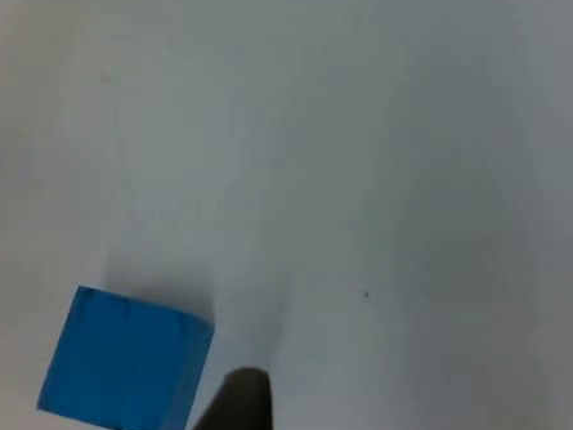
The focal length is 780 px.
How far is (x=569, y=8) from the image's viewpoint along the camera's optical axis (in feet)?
1.22

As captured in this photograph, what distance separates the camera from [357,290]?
34.7 cm

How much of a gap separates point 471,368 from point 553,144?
0.11 meters

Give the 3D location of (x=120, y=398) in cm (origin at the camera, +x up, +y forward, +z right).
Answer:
(-6.9, 29.8, -6.2)

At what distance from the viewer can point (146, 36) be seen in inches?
15.51

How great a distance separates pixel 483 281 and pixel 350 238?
2.40 inches

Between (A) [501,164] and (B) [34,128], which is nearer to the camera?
(A) [501,164]

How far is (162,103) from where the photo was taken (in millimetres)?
383

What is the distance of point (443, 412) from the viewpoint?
329 mm

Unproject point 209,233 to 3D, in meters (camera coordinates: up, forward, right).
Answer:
(-0.009, 0.362, -0.036)

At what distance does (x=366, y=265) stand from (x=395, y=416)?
66 millimetres

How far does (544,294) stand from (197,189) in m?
0.16

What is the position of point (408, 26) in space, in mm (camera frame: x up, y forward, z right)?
(92, 380, 59)

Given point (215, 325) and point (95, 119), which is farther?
point (95, 119)

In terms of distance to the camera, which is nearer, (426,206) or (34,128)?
(426,206)

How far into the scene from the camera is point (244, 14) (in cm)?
39.2

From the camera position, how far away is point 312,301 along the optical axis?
1.141 feet

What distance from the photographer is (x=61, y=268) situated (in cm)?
36.5

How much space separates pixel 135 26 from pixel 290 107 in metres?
0.09

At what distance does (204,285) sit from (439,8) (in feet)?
0.57

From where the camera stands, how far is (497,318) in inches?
13.26
